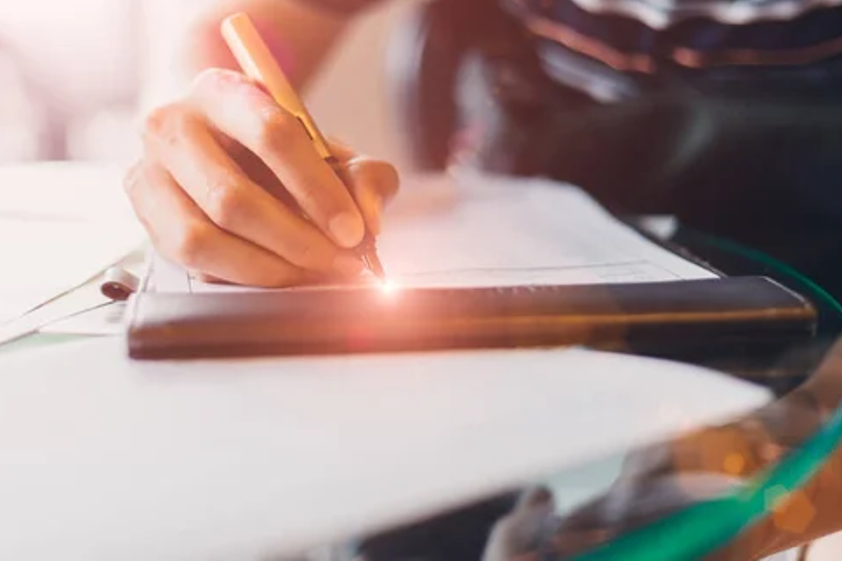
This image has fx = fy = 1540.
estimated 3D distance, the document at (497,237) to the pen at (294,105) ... 9.2 centimeters
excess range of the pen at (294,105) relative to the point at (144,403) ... 12.6 centimeters
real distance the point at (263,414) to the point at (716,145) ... 37.1 centimeters
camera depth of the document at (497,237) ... 58.8 centimeters
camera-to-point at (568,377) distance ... 45.8 centimeters
